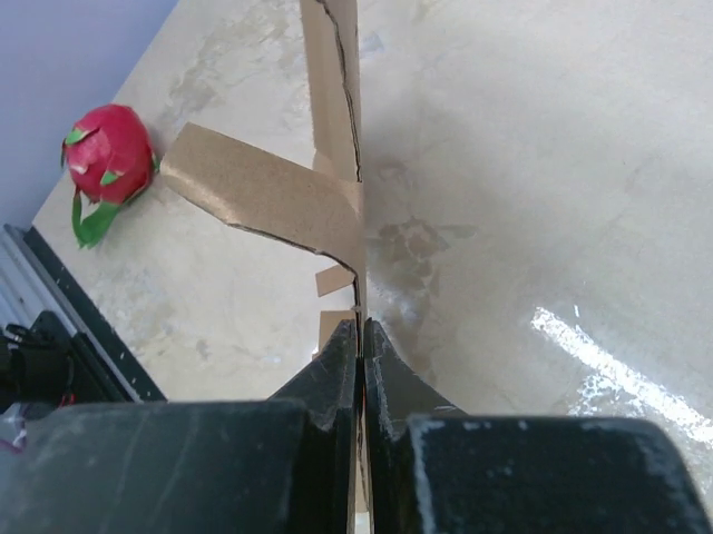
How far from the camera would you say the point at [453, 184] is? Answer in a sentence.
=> The depth of the point at [453, 184] is 16.1 inches.
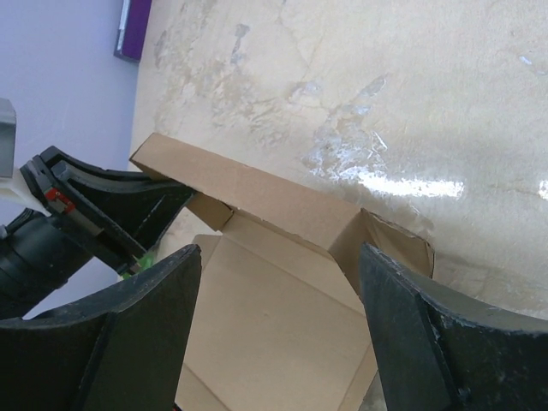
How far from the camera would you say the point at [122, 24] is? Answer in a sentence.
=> The depth of the point at [122, 24] is 26.6 inches.
